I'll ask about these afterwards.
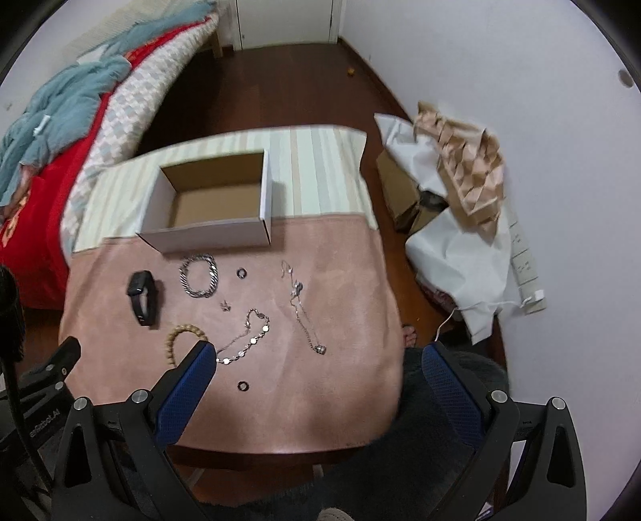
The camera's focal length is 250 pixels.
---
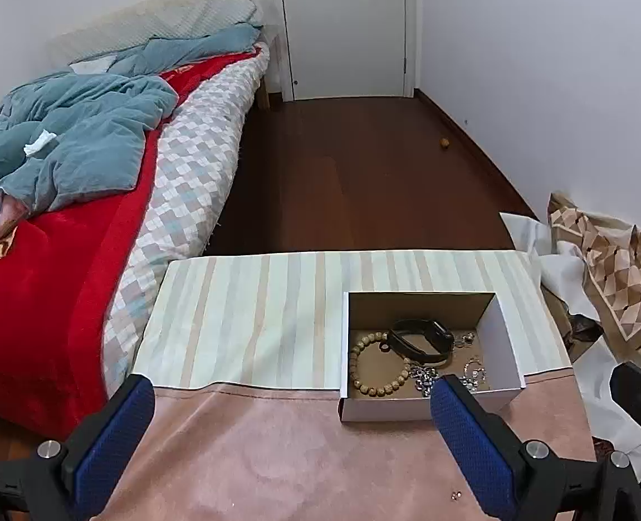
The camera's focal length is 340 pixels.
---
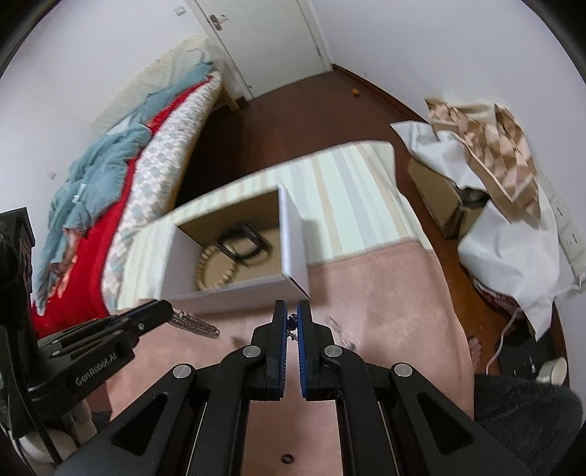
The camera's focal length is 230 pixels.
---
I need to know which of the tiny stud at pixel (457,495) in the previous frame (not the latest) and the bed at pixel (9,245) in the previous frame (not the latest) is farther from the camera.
Out of the tiny stud at pixel (457,495) in the previous frame (not the latest) and the bed at pixel (9,245) in the previous frame (not the latest), the one further from the camera is the bed.

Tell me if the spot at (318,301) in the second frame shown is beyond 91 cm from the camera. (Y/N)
N

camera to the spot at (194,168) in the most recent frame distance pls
The camera's distance to the spot at (194,168) in the most recent frame comes out to 148.1 cm.

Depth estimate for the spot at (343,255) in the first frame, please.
The camera depth at the spot at (343,255) in the first frame is 34.1 cm.

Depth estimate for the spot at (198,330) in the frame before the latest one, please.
The spot at (198,330) in the frame before the latest one is at a depth of 40.9 cm.

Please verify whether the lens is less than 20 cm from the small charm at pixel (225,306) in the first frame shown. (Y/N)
N

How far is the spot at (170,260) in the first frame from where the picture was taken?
The distance from the camera to the spot at (170,260) in the first frame is 32.3 cm.

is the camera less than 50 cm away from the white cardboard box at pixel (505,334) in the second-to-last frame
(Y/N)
Y

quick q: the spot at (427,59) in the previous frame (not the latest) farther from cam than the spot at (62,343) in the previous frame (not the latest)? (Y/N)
Y

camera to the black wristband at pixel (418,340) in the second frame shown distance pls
The depth of the black wristband at pixel (418,340) in the second frame shown is 39.2 cm.

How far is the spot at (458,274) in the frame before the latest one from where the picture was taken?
The distance between the lens and the spot at (458,274) in the frame before the latest one is 46.5 cm.

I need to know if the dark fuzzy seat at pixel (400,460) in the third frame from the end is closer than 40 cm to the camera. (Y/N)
Y

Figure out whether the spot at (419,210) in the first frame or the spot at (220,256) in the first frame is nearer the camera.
Weighing the spot at (220,256) in the first frame against the spot at (419,210) in the first frame for camera distance, the nearer is the spot at (220,256) in the first frame.

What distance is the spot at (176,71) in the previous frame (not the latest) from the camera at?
The spot at (176,71) in the previous frame (not the latest) lies at roughly 131.3 cm from the camera.

